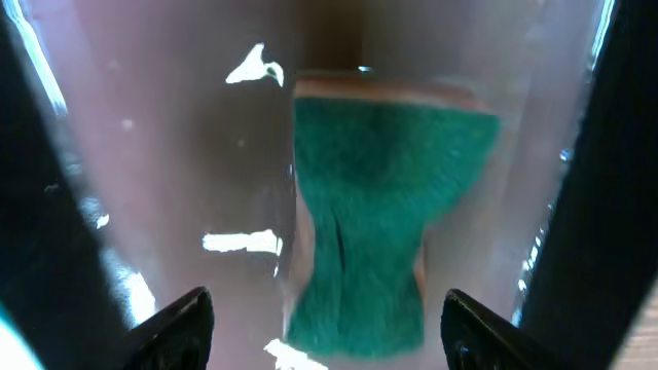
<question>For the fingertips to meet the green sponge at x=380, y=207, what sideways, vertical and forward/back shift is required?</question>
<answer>right by 15 millimeters, up by 27 millimeters, forward by 10 millimeters</answer>
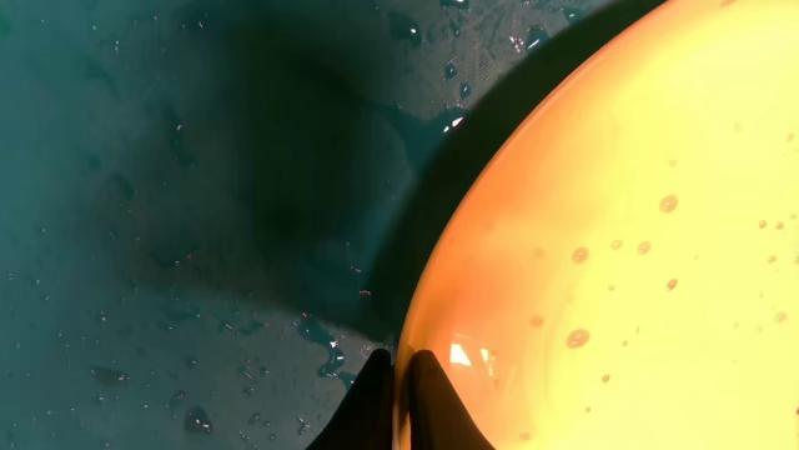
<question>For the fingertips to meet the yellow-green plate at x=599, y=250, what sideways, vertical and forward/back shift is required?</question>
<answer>right by 48 millimeters, up by 25 millimeters, forward by 14 millimeters</answer>
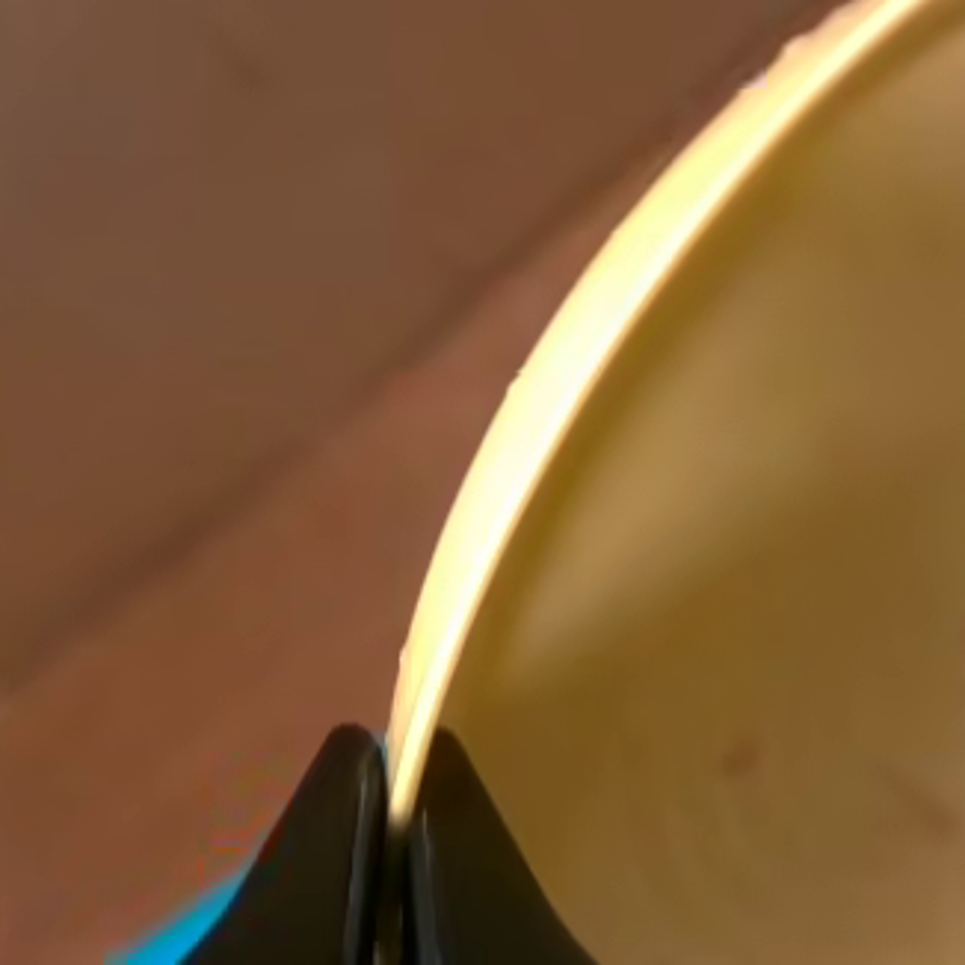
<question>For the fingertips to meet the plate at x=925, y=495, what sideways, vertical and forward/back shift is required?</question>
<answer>right by 60 millimeters, up by 19 millimeters, forward by 22 millimeters</answer>
